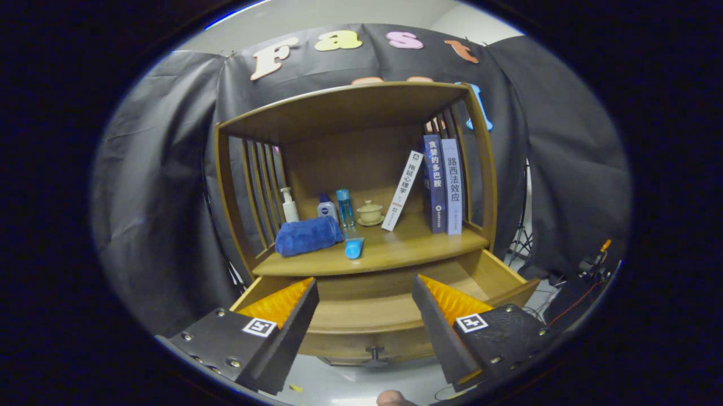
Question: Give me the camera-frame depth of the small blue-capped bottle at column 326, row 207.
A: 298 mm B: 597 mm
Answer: B

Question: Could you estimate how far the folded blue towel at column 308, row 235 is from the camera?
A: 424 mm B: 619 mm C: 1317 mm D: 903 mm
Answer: A

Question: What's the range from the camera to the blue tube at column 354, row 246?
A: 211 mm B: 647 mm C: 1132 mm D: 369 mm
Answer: D

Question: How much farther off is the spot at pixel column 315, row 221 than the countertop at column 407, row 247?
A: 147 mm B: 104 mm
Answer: B

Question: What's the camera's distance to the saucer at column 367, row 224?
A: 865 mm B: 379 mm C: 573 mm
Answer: C

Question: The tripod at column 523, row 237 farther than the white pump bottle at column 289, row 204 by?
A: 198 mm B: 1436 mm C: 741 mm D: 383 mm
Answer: D

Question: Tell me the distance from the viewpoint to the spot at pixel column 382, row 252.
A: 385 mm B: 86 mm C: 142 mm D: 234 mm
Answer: A

